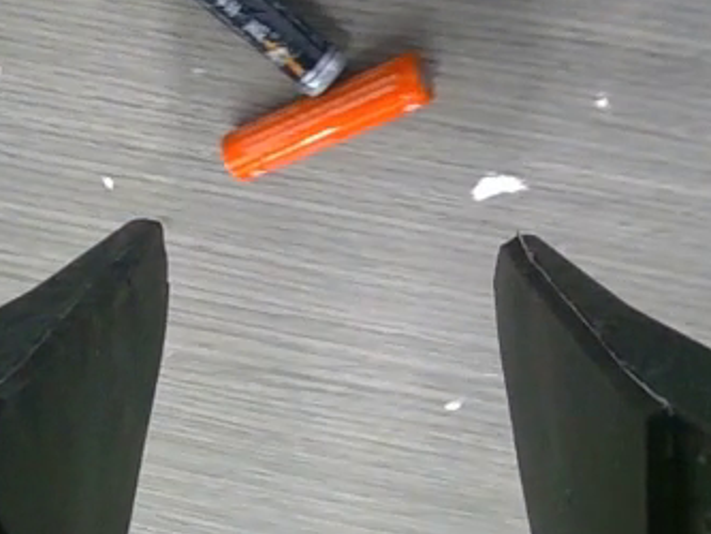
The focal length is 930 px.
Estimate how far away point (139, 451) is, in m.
0.13
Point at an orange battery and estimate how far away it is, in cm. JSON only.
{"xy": [378, 95], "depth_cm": 17.0}
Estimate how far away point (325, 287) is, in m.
0.21
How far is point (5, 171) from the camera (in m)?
0.20
